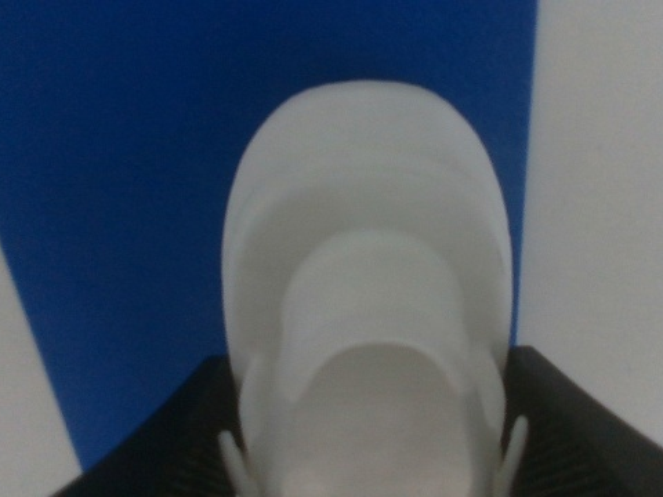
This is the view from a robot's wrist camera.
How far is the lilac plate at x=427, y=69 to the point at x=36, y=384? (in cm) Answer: Lilac plate not visible
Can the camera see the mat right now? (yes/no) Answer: Yes
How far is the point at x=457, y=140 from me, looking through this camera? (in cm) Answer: Approximately 12.4 centimetres
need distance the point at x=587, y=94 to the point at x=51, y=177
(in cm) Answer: Approximately 11.0 centimetres
